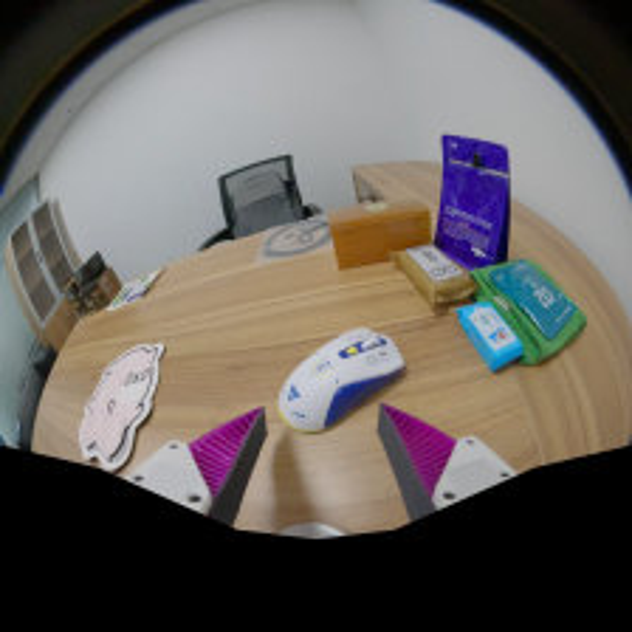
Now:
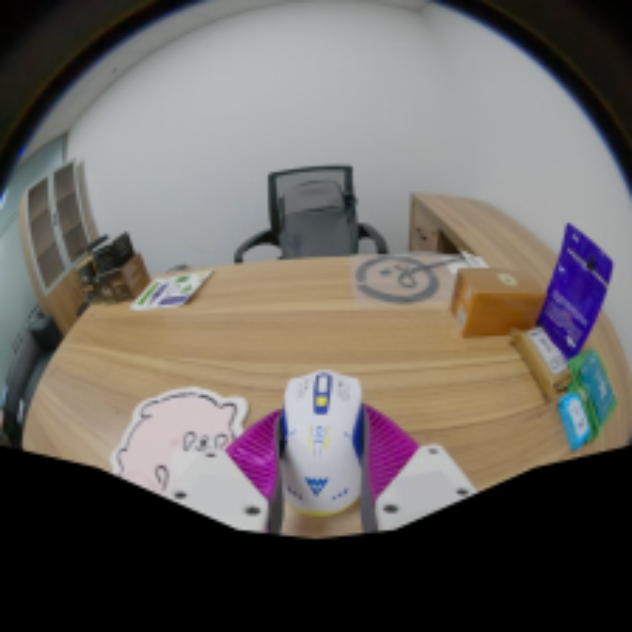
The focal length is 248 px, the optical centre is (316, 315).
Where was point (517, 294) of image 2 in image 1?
[383, 216]
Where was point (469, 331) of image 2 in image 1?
[344, 263]
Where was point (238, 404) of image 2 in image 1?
[158, 347]
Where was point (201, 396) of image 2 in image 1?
[141, 348]
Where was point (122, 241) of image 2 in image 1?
[95, 259]
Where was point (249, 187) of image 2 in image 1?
[208, 193]
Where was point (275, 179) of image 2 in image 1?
[224, 181]
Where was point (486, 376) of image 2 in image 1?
[355, 297]
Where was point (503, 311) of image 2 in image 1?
[373, 236]
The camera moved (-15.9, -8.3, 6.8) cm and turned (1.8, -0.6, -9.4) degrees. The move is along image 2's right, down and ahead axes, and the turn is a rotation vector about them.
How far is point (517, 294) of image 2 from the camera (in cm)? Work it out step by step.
Match in image 1: (383, 216)
Lens distortion: too large to triangulate
Depth by eye ≈ 25.3 cm
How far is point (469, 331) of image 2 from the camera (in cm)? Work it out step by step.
Match in image 1: (344, 263)
Lens distortion: too large to triangulate
Depth by eye ≈ 29.8 cm
